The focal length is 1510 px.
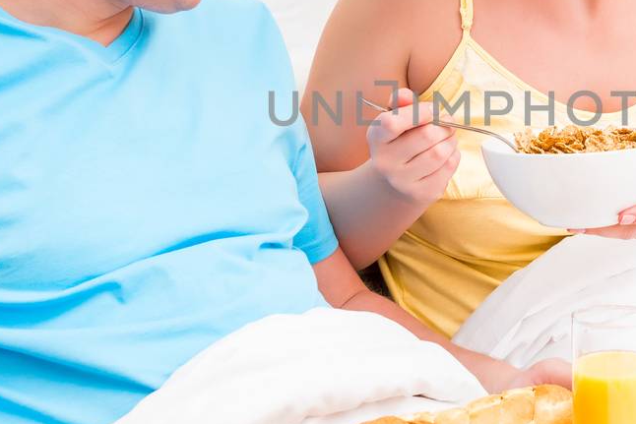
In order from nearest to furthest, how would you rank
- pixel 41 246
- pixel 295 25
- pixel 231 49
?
1. pixel 41 246
2. pixel 231 49
3. pixel 295 25

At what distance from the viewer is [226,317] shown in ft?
4.39

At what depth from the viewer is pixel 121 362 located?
1.27 m

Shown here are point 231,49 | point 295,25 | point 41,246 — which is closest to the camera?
point 41,246

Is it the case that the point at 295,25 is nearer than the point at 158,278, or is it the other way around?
the point at 158,278

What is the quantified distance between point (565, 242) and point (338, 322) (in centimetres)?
46

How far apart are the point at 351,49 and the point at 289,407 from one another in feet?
2.07

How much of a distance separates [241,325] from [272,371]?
0.18 m

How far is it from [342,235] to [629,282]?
1.03ft

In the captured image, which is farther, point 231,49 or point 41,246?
point 231,49

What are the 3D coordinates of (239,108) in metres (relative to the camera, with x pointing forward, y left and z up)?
(1.45, 0.07, 0.10)

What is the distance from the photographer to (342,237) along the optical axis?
1645mm

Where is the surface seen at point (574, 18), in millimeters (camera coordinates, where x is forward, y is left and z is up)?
(1774, -305, 231)

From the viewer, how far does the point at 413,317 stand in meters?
1.64

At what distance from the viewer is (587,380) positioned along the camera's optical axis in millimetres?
1098

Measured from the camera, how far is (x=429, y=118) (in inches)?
56.5

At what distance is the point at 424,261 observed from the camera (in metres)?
1.79

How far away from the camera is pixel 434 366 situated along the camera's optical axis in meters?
1.27

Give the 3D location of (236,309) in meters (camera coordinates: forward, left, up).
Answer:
(1.35, 0.07, -0.08)

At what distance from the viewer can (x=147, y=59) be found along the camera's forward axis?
1.39 metres

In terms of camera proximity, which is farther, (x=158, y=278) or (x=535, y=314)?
(x=535, y=314)

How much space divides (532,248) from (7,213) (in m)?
0.70

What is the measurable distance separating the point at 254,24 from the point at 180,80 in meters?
0.15
